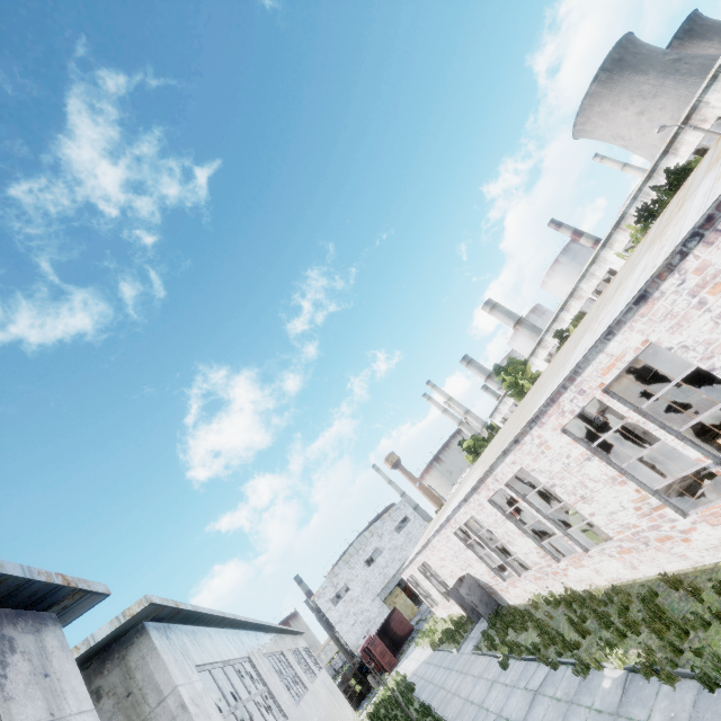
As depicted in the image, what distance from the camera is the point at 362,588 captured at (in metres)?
49.5

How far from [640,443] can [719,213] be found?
17860 mm

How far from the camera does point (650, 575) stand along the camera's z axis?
10.3m

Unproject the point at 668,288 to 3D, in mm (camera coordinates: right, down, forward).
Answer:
(5298, -1230, 6199)

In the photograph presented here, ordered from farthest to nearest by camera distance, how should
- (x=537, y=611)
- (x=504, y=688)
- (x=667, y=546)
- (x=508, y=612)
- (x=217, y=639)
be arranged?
(x=508, y=612) > (x=537, y=611) > (x=504, y=688) > (x=217, y=639) > (x=667, y=546)

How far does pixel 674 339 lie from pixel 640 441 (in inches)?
643

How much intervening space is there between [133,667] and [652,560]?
12571mm

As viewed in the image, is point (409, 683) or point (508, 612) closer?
point (508, 612)

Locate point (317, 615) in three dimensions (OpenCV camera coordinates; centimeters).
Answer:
(-632, 3716, 5250)

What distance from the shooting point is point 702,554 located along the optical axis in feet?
28.4

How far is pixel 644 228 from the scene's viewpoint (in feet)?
62.3

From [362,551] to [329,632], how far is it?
1203 centimetres

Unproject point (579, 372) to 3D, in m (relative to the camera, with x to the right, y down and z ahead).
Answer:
(5.07, 0.27, 8.34)

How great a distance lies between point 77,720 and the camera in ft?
12.6

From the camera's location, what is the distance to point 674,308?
629 centimetres

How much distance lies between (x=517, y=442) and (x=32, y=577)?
1126cm

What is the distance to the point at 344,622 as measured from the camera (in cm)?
4709

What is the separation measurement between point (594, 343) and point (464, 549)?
15812 millimetres

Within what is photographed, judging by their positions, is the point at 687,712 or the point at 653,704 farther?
the point at 653,704

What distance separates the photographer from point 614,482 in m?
9.39

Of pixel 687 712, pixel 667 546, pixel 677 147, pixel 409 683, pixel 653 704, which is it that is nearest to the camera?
pixel 687 712

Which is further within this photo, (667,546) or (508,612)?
(508,612)

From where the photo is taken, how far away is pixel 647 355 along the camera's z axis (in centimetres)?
3155
